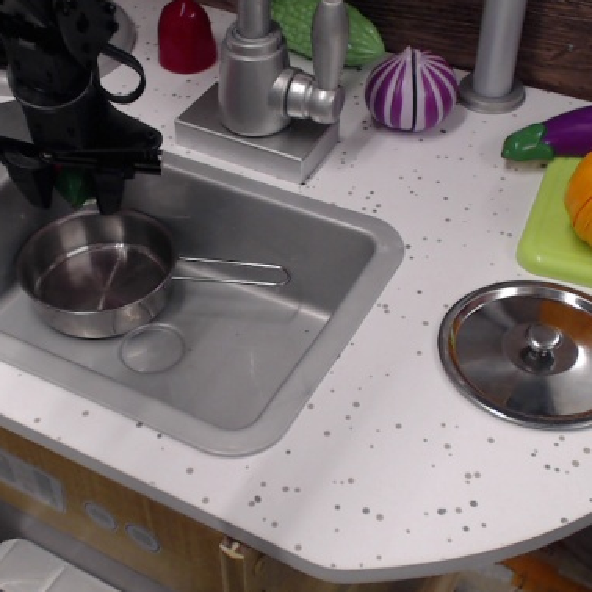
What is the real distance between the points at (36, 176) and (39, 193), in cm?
1.4
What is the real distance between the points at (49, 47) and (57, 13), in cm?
3.0
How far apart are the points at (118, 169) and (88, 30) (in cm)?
9.4
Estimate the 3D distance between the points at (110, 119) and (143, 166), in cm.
3.1
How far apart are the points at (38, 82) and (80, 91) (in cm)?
2.0
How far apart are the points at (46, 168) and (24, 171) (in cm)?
3.7
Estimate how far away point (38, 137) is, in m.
0.483
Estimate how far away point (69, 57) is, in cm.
43.2
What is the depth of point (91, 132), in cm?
49.4
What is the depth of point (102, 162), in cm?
50.8
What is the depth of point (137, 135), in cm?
49.5
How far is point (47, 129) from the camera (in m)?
0.475
